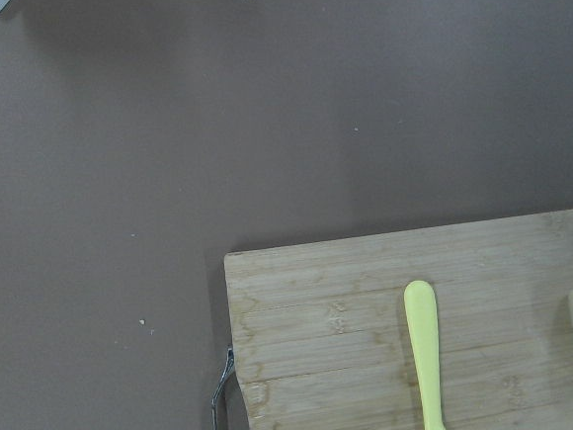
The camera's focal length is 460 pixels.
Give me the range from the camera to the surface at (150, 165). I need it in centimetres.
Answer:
33.3
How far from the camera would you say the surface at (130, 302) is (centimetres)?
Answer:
31.5
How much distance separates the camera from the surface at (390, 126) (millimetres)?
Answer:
357
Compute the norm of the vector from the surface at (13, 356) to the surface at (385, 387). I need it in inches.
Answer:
9.8
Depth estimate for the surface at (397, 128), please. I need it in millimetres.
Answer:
358
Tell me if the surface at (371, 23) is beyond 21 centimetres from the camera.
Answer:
Yes
